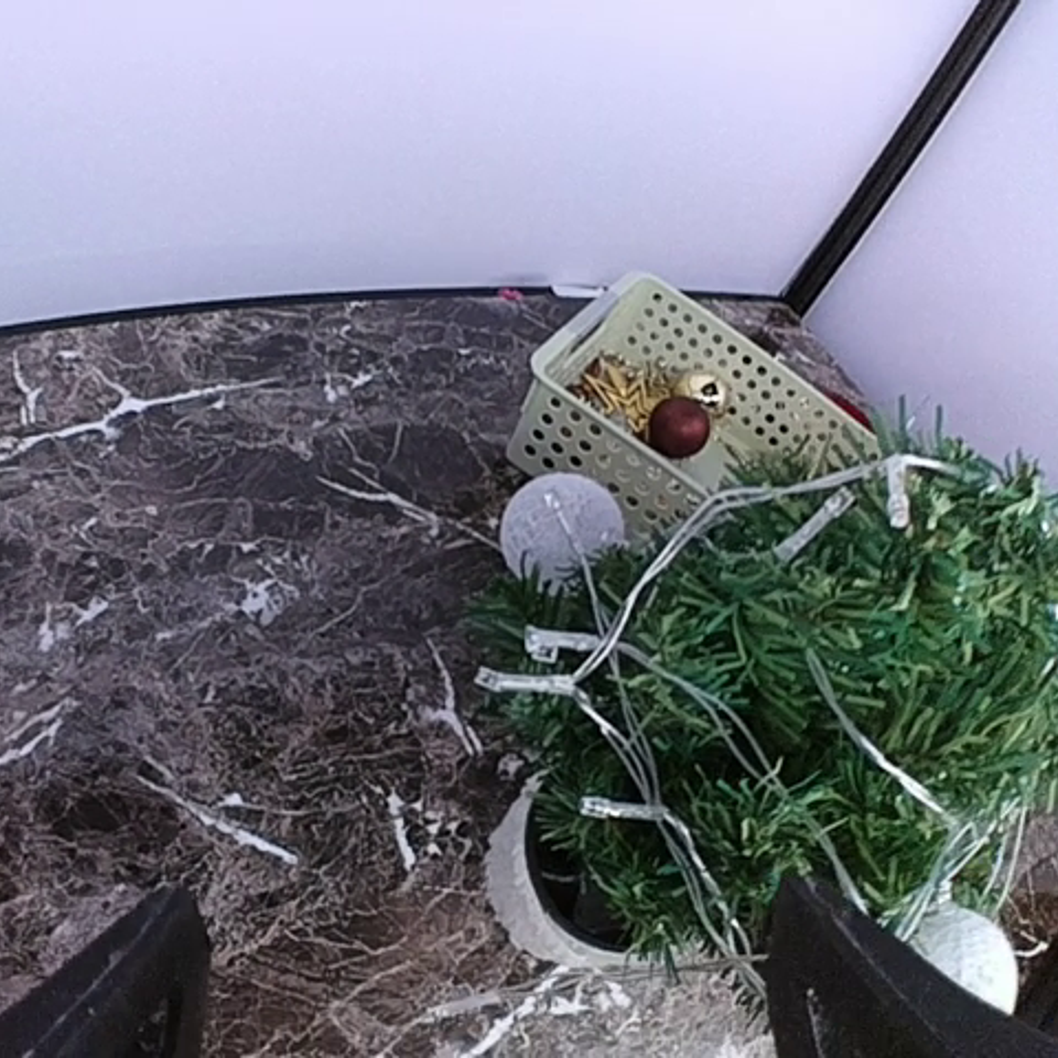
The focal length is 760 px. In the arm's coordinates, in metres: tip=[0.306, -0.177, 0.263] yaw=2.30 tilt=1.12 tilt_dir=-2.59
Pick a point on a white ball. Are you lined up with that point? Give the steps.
White ball: at (541, 538)
Where the gripper would land, going straight down: (291, 1003)
Offset right in the image: about 0.062 m
Offset up in the image: about 0.162 m
Image right, in the arm's axes = (cos(yaw), sin(yaw)) = (cos(2.30), sin(2.30)) = (-0.666, 0.746)
Image up, in the arm's axes = (-sin(yaw), cos(yaw)) = (-0.746, -0.666)
Move = offset right * image right + offset up * image up = 0.062 * (-0.666, 0.746) + 0.162 * (-0.746, -0.666) = (-0.162, -0.062) m
Goal = tip + move = (0.306, -0.177) + (-0.162, -0.062) = (0.144, -0.239) m
Length of the move = sqrt((-0.162)^2 + (-0.062)^2) = 0.173 m
Lined up (within 0.02 m)? 0.173 >= 0.02, so no
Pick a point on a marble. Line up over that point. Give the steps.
Marble: at (128, 583)
Where the gripper would land, going straight down: (291, 1003)
Offset right in the image: about -0.109 m
Offset up in the image: about 0.201 m
Image right, in the arm's axes = (cos(yaw), sin(yaw)) = (cos(2.30), sin(2.30)) = (-0.666, 0.746)
Image up, in the arm's axes = (-sin(yaw), cos(yaw)) = (-0.746, -0.666)
Move = offset right * image right + offset up * image up = -0.109 * (-0.666, 0.746) + 0.201 * (-0.746, -0.666) = (-0.077, -0.215) m
Goal = tip + move = (0.306, -0.177) + (-0.077, -0.215) = (0.229, -0.392) m
Length of the move = sqrt((-0.077)^2 + (-0.215)^2) = 0.228 m
Lined up already (within 0.02 m)? 0.228 >= 0.02, so no
